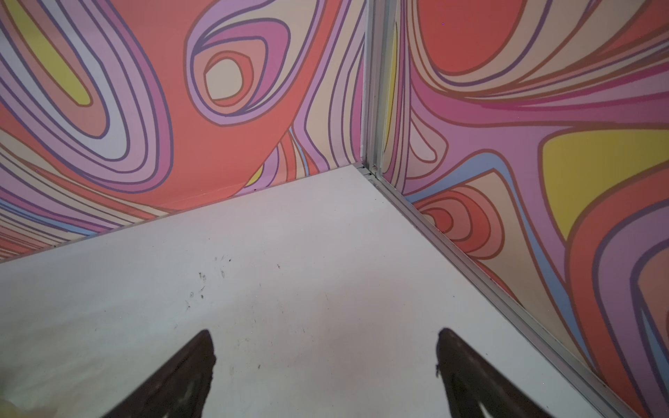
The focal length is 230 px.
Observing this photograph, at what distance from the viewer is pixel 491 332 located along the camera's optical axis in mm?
229

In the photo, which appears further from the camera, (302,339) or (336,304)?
(336,304)

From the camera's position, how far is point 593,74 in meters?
0.181

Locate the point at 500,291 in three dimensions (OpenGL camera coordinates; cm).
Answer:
(23.5, -10.2, -30.6)

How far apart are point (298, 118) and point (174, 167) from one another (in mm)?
232

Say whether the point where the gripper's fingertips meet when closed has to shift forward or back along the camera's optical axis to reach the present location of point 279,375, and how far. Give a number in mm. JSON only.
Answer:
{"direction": "forward", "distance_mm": 124}

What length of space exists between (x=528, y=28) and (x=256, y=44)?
33.6 centimetres

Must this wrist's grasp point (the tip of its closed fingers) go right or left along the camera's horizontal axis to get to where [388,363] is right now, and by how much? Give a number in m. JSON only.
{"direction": "right", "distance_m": 0.064}

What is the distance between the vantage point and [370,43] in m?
0.406

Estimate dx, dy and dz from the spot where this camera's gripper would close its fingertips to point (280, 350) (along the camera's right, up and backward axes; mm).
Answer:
(-39, -83, -140)

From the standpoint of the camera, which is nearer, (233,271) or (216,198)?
(233,271)

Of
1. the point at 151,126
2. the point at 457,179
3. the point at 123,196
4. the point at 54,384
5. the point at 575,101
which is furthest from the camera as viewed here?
the point at 123,196

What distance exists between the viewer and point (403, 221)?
355mm

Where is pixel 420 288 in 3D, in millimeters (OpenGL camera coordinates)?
(115, -87, -272)

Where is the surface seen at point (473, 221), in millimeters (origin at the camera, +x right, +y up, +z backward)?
(212, -17, -325)

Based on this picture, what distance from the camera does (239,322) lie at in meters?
0.259

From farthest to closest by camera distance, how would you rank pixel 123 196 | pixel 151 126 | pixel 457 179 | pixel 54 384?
pixel 123 196 > pixel 151 126 > pixel 457 179 > pixel 54 384

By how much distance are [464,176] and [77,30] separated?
532mm

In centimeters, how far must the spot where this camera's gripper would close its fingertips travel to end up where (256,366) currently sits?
17.1

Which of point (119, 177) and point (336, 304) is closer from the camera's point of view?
point (336, 304)

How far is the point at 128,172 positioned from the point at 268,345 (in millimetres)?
360

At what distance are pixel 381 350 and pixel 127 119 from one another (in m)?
0.454

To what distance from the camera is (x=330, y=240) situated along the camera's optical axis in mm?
340

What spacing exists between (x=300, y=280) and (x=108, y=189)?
0.364 meters

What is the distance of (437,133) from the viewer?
1.137 feet

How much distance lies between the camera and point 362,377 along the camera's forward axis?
0.212 metres

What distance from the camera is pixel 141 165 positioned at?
1.289 feet
